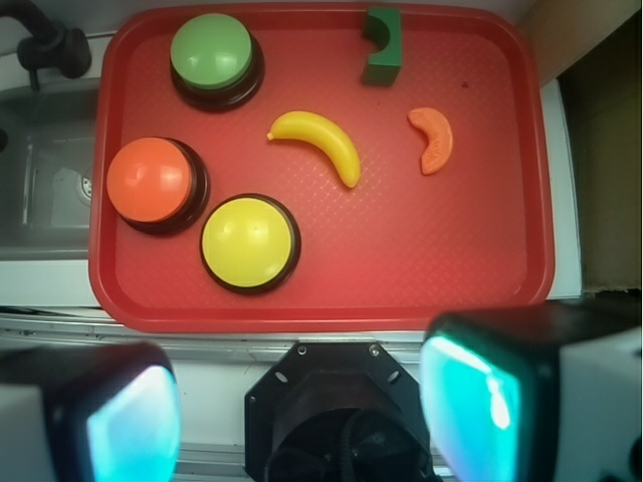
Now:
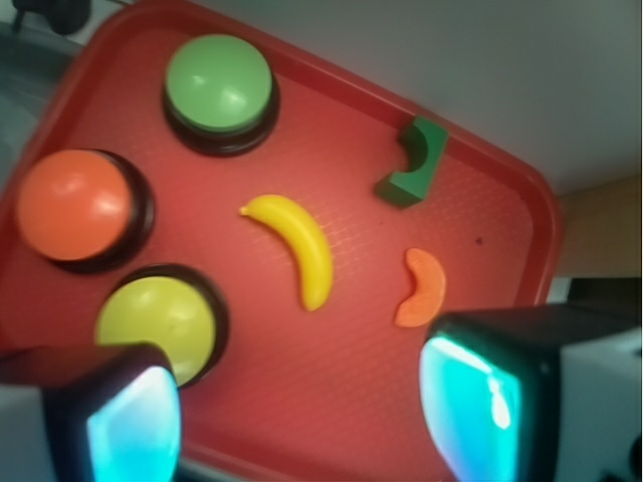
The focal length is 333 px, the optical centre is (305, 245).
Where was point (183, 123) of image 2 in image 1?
[196, 92]
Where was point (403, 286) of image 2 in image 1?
[417, 142]
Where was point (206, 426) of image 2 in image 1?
[311, 307]
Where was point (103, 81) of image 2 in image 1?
[126, 93]
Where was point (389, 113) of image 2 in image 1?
[347, 19]
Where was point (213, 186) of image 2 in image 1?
[239, 131]
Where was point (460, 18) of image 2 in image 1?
out of view
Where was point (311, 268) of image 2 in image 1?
[339, 154]
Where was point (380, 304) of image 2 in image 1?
[405, 164]
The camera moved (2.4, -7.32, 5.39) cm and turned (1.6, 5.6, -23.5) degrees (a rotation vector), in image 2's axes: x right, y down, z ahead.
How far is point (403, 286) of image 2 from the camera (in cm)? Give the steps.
In image 1: (417, 142)
Lens distortion: small
With the camera's turn undone = (417, 142) rotated by (-1.6, -5.6, 23.5) degrees = (410, 200)
Parallax in y = 200 - 286 = -86 px
Pixels from centre = 200 - 245 = -45 px
Depth = (focal length * move down - pixels from centre * move ahead) / parallax = (333 * (-7.32) - (-45) * 5.39) / (-86) = (-2437.56 - (-242.55)) / (-86) = -2195.01 / (-86) = 25.5 cm
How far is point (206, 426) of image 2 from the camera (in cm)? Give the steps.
In image 1: (311, 307)
Lens distortion: small
With the camera's turn undone = (311, 307) rotated by (-1.6, -5.6, 23.5) degrees = (252, 307)
Parallax in y = 307 - 426 = -119 px
Pixels from centre = 307 - 245 = 62 px
Depth = (focal length * move down - pixels from centre * move ahead) / parallax = (333 * (-7.32) - 62 * 5.39) / (-119) = (-2437.56 - 334.18) / (-119) = -2771.74 / (-119) = 23.3 cm
